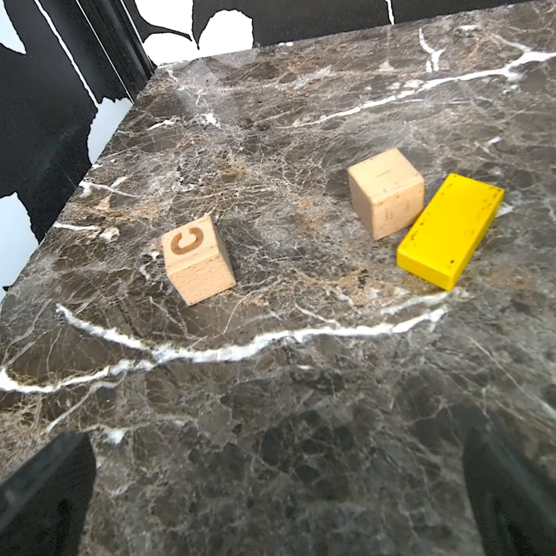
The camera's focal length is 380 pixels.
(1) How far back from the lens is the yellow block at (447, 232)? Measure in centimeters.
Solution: ~18.6 cm
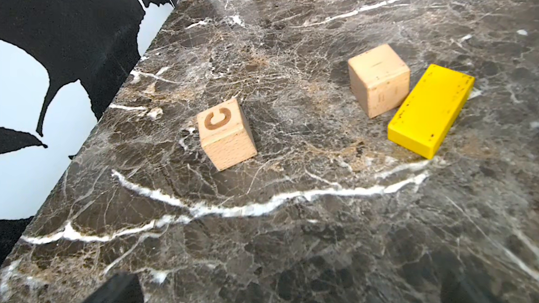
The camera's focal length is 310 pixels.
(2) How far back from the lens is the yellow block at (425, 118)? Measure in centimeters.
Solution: ~18.5 cm
